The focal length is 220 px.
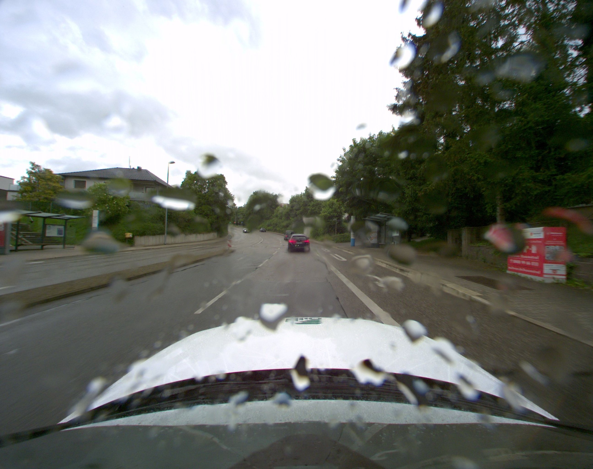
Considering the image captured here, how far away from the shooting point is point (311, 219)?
56800 millimetres

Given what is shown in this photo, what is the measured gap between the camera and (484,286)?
5.98 meters

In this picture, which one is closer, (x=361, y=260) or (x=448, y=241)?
(x=361, y=260)

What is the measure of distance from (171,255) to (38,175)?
3216 cm

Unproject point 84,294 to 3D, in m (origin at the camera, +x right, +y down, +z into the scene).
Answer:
(-5.49, 1.53, 5.62)

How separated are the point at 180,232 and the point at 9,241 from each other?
1708 centimetres

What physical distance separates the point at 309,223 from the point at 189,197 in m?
28.0

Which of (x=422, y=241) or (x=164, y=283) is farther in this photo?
(x=422, y=241)

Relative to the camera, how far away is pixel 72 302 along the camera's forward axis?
16.6 feet

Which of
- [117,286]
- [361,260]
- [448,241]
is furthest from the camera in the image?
[448,241]

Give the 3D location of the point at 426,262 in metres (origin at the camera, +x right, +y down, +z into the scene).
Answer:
(6.16, 1.39, 10.84)

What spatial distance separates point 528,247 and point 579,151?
17.0 feet

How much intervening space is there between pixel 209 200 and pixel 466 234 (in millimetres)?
38375

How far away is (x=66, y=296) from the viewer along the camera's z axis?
5267mm

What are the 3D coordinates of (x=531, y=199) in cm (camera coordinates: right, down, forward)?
(1057, -151, 1015)

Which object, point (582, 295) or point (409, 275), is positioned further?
point (409, 275)

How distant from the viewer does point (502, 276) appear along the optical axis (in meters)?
7.20

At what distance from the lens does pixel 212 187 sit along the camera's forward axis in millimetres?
44238

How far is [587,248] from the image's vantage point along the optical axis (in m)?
6.62

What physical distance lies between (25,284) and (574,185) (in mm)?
18089

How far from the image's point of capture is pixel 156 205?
3073cm

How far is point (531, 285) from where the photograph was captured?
603cm

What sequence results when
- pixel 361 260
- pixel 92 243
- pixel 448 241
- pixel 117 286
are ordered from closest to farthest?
pixel 117 286 → pixel 361 260 → pixel 448 241 → pixel 92 243
